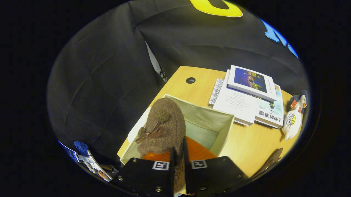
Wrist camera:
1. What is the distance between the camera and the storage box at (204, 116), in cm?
It's roughly 23.7 cm from the lens.
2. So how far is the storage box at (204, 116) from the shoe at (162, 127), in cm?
Roughly 14.6 cm.
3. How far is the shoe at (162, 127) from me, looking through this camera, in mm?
The shoe at (162, 127) sits about 126 mm away.
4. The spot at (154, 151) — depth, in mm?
Approximately 95 mm.
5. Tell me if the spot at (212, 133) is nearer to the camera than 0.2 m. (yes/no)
No.
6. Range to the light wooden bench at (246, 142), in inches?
It's roughly 9.4 in from the lens.
